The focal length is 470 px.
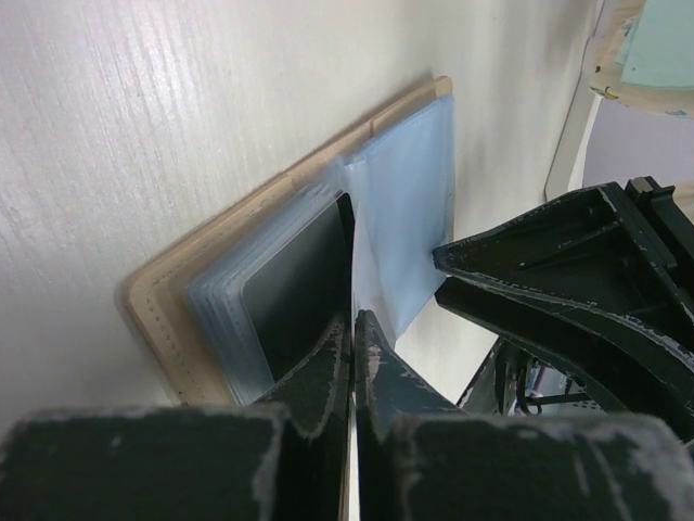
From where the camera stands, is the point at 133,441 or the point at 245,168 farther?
the point at 245,168

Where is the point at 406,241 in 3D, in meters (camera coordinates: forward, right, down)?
(0.194, 0.025, -0.008)

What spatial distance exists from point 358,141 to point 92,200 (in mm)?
94

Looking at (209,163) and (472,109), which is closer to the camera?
(209,163)

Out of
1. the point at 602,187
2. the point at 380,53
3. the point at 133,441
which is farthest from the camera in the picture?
the point at 602,187

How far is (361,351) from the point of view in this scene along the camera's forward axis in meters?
0.106

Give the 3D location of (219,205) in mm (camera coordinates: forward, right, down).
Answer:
(122, -33, -14)

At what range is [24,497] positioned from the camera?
30 millimetres

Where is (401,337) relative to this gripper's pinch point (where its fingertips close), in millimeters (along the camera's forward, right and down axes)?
(78, 24, 18)

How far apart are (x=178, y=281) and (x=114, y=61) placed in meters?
0.048

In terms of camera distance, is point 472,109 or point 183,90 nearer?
point 183,90

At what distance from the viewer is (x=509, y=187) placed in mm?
329

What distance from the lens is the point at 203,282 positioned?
11.0 cm

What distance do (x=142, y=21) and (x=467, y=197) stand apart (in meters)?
0.204

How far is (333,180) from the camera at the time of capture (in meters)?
0.148

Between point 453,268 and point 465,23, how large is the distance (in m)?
0.118

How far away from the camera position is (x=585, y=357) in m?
0.210

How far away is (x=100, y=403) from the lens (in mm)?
105

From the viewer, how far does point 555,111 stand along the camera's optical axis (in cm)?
40.6

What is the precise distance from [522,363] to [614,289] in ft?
0.846

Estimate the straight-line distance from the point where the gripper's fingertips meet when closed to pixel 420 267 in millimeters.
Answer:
72

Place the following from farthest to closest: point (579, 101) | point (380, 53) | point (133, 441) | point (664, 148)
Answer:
point (664, 148), point (579, 101), point (380, 53), point (133, 441)

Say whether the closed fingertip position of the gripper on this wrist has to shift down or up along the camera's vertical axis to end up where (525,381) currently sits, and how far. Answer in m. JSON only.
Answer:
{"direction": "down", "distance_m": 0.092}

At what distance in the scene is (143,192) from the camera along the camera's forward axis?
0.104m

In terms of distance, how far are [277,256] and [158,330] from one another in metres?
0.034

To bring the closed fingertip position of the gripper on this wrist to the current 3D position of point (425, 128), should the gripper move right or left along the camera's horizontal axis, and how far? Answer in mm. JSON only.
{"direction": "right", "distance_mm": 29}

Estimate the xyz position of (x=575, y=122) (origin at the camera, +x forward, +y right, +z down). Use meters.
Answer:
(0.440, 0.219, -0.132)
